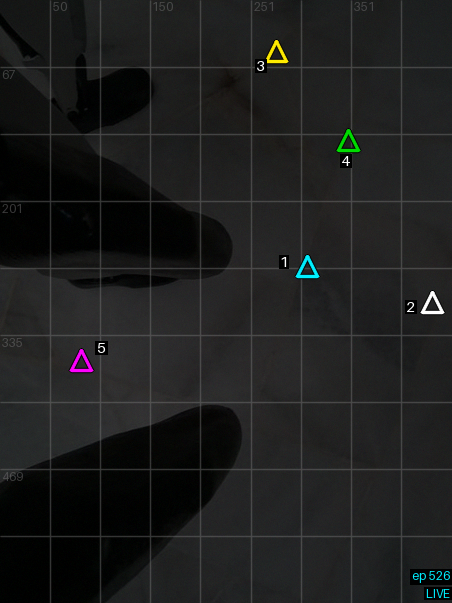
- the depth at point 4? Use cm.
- Around 64.9 cm
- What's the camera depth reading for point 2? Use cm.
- Around 66.5 cm
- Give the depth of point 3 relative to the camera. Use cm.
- Around 63.8 cm
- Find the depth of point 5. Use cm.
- Around 64.8 cm
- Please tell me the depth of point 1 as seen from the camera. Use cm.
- Around 65.5 cm
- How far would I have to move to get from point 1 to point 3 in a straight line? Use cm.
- Around 36.7 cm
